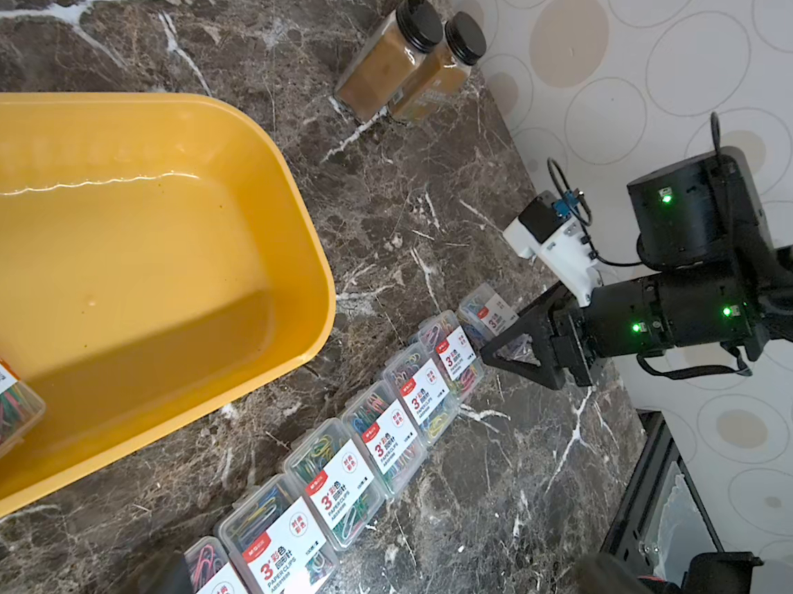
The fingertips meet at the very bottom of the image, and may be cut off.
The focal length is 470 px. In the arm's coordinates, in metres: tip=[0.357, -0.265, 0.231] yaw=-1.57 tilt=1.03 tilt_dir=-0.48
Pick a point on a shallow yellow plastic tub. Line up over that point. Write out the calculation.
Shallow yellow plastic tub: at (102, 226)
Spot straight below the gripper: (137, 541)
Error right in the image: about -0.051 m
Error up in the image: about 0.164 m
Image right, in the arm's axes = (cos(yaw), sin(yaw)) = (cos(-1.57), sin(-1.57)) = (0.001, -1.000)
Image up, in the arm's axes = (-sin(yaw), cos(yaw)) = (1.000, 0.001)
Move = error right * image right + error up * image up = -0.051 * (0.001, -1.000) + 0.164 * (1.000, 0.001) = (0.164, 0.051) m
New position = tip + move = (0.357, -0.265) + (0.164, 0.051) = (0.521, -0.214) m
Length of the move = sqrt(0.164^2 + 0.051^2) = 0.172 m
Lined up before the move (within 0.02 m)? 0.172 >= 0.02, so no
